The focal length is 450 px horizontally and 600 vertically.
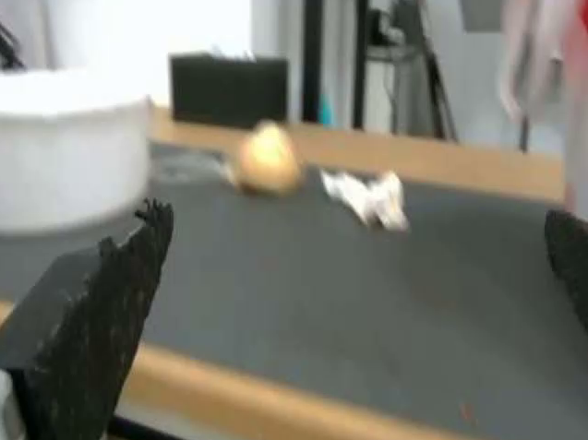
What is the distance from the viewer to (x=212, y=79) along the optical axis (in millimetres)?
835

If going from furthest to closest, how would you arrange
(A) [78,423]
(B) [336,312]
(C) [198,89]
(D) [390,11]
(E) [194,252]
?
(D) [390,11] → (C) [198,89] → (E) [194,252] → (B) [336,312] → (A) [78,423]

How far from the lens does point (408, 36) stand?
2601mm

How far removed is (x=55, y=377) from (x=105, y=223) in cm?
40.6

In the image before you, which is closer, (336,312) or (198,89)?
(336,312)

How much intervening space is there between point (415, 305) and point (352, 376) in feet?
0.297

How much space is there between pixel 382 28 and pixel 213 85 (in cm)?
149.0

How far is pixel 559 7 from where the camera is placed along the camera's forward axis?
252mm

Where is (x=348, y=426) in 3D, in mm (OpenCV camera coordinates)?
(32, 89, 256)

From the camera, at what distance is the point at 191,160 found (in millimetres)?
643

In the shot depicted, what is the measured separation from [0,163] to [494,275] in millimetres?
438

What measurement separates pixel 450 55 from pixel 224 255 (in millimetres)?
2768

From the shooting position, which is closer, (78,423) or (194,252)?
(78,423)

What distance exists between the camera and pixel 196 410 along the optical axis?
0.295 m

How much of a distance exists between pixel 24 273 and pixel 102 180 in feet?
0.308

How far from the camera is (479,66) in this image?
277.6 cm

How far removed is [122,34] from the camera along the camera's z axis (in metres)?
1.030

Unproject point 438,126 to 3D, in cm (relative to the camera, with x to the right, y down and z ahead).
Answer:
(91.3, -44.2, 277.3)

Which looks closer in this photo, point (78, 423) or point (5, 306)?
point (78, 423)

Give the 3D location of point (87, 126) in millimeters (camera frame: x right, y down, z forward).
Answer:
(-184, -63, 414)

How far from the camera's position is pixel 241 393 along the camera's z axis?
27.9 centimetres

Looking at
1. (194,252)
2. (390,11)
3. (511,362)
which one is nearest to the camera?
(511,362)

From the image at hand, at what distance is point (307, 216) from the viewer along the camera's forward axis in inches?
19.36
